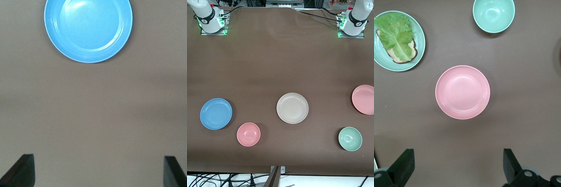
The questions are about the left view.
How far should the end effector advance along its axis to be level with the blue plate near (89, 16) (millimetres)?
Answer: I'd say 373 mm.
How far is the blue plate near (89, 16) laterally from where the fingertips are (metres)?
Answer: Something like 0.047 m left.
